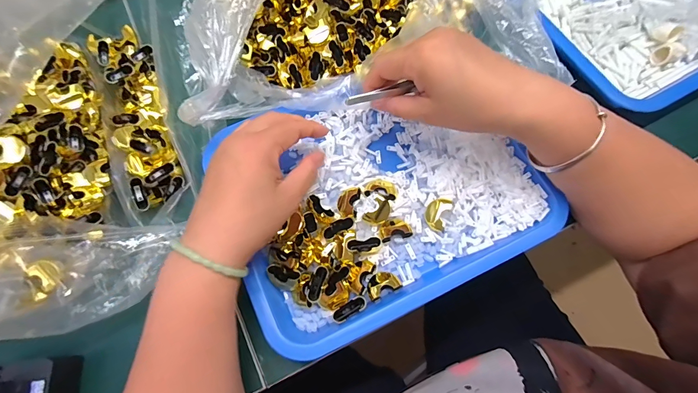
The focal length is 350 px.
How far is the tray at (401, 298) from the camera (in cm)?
33.3
